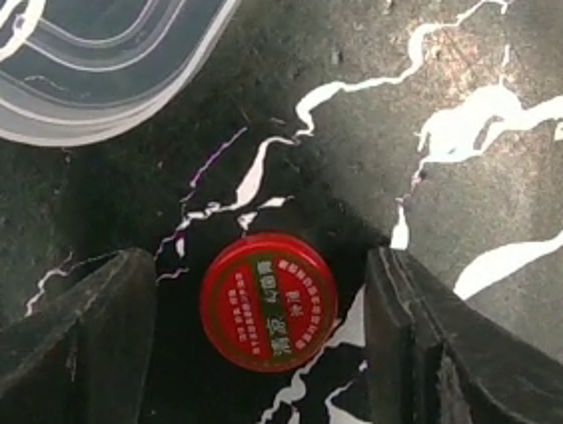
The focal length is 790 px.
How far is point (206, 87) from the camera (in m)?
0.148
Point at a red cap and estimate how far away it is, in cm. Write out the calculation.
Location: (270, 297)
Edges: (200, 302), (336, 302)
Size in pixels = 336 - 200 = 136 px
Physical size ≈ 2.6 cm
Depth = focal length · physical size / size in pixels = 790 · 2.6 / 136 = 15.1 cm
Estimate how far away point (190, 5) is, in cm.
14.4
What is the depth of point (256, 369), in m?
0.152
